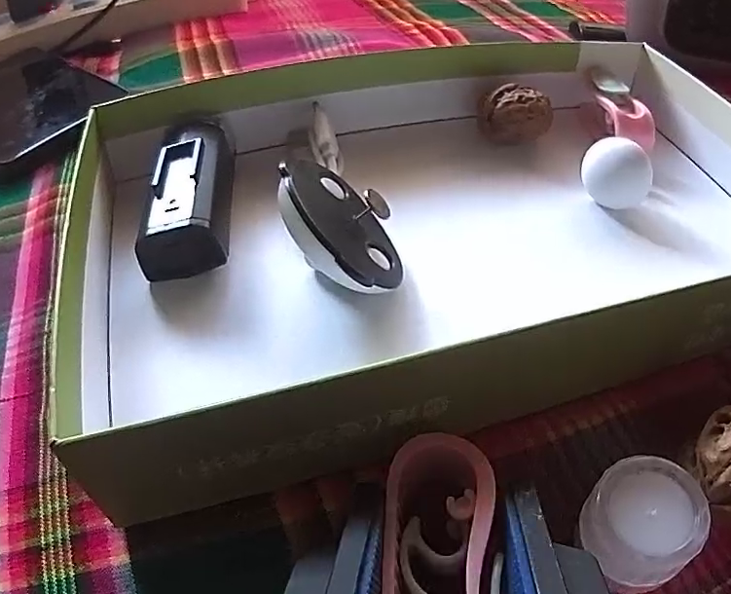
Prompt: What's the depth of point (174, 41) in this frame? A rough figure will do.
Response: 33 cm

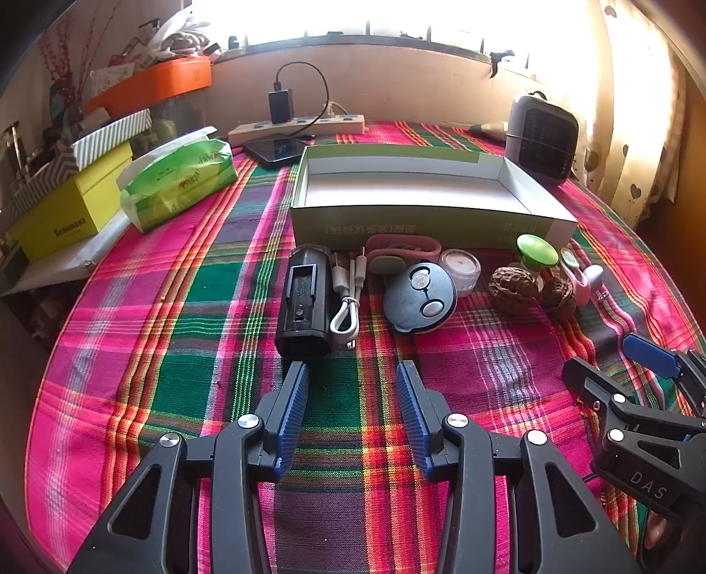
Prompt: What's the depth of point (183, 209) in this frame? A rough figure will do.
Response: 24 cm

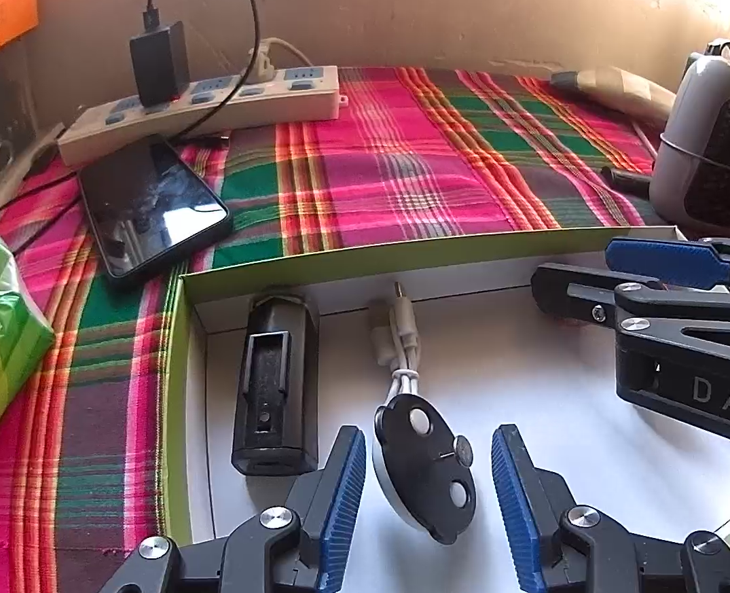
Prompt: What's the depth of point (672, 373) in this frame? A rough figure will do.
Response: 7 cm

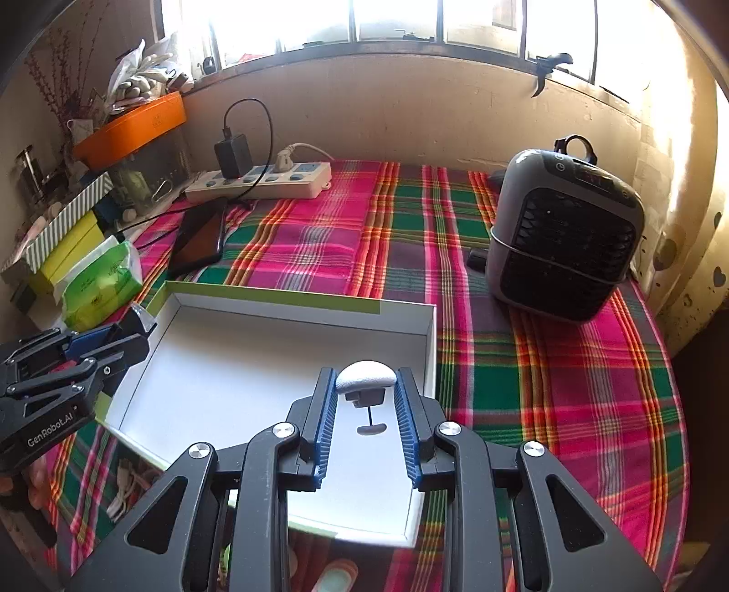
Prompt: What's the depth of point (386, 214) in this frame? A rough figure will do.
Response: 32 cm

